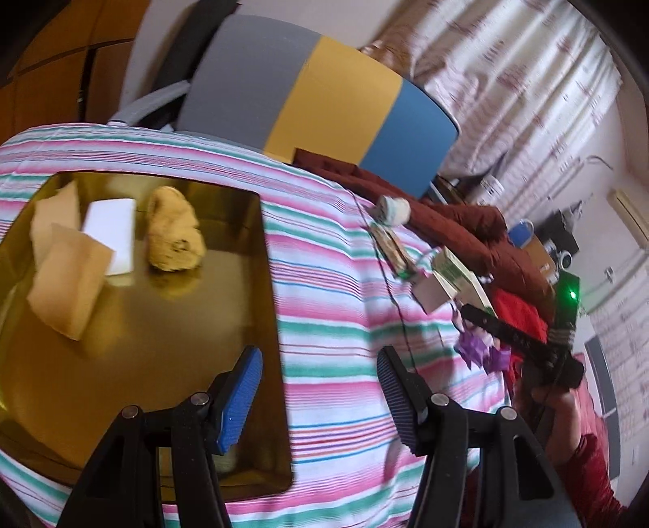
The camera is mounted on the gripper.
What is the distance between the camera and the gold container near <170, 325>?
181 millimetres

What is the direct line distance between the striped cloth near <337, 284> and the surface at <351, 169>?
413 millimetres

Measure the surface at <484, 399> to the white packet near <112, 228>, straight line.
551 millimetres

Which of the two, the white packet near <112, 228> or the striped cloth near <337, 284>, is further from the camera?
the striped cloth

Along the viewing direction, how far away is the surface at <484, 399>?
310 millimetres

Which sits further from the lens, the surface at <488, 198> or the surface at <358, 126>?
the surface at <488, 198>

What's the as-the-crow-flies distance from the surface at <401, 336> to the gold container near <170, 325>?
260 millimetres

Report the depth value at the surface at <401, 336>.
299 millimetres

